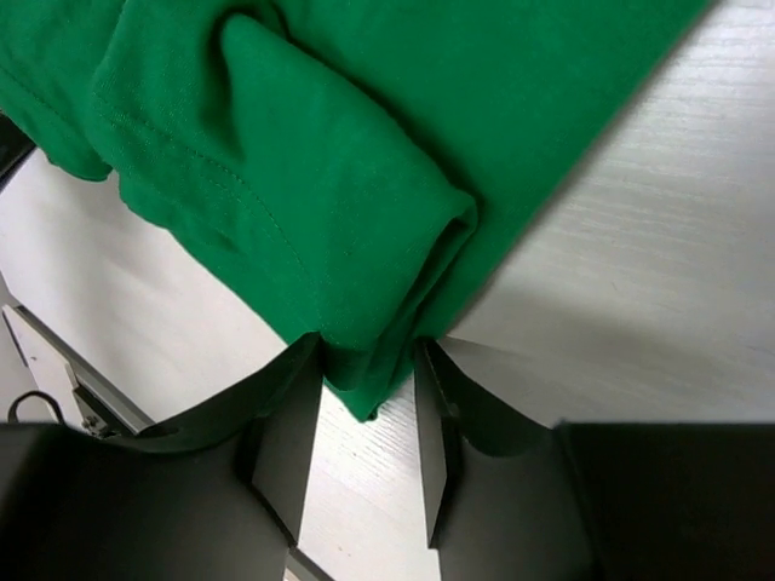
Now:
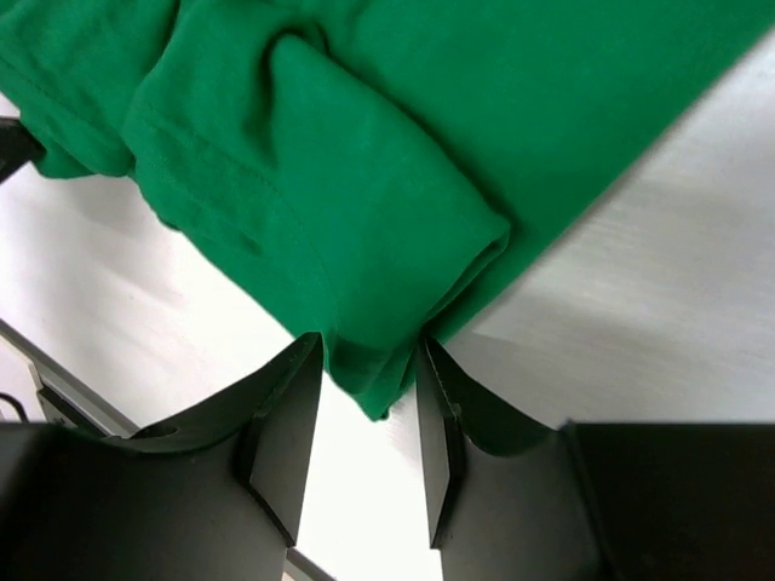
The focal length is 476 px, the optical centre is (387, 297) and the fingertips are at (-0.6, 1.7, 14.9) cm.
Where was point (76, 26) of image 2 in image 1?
[38, 18]
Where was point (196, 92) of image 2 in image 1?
[147, 82]
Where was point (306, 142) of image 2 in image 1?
[264, 126]
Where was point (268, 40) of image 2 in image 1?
[214, 21]
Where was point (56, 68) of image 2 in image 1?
[29, 59]
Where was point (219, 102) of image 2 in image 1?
[172, 91]
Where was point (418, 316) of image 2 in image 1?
[392, 308]
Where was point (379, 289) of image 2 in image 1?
[345, 281]
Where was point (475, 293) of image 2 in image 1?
[452, 283]
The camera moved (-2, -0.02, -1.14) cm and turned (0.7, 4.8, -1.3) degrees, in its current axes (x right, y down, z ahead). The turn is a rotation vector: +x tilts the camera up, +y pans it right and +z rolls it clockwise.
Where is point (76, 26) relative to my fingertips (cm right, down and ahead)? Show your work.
Match in image 1: (38, 18)
Lens distortion: small
Corrected for the turn = (38, 18) rotated by (-0.7, -4.8, 1.3) degrees = (-18, -2)
Disparity in x = -18 − 76 = -94 px
Pixels from centre = -18 − 387 = -405 px
Depth = (focal length × move right − pixels from centre × move ahead) / disparity = (476 × (-2) − (-405) × (-1.14)) / (-94) = (-952 − 461.7) / (-94) = -1413.7 / (-94) = 15.0 cm
Right of the camera ≈ -9.9 cm
Down from the camera ≈ -8.7 cm
From the fingertips = (right, down, depth) − fingertips = (-9.9, -8.7, 15.0) − (-0.6, 1.7, 14.9) = (-9.3, -10.4, 0.1) cm
Would the fingertips close on that exact spot? no
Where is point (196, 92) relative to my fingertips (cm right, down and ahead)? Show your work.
Match in image 1: (147, 82)
Lens distortion: small
Corrected for the turn = (147, 82) rotated by (-0.7, -4.8, 1.3) degrees = (101, 73)
Disparity in x = 101 − 196 = -95 px
Pixels from centre = 101 − 387 = -286 px
Depth = (focal length × move right − pixels from centre × move ahead) / disparity = (476 × (-2) − (-286) × (-1.14)) / (-95) = (-952 − 326.04) / (-95) = -1278.04 / (-95) = 13.5 cm
Right of the camera = (x − centre x) × depth / focal length = (196 − 387) × 13.5 / 476 = -5.4 cm
Down from the camera = (y − centre y) × depth / focal length = (92 − 297) × 13.5 / 476 = -5.8 cm
From the fingertips = (right, down, depth) − fingertips = (-5.4, -5.8, 13.5) − (-0.6, 1.7, 14.9) = (-4.8, -7.5, -1.4) cm
Would the fingertips close on that exact spot? no
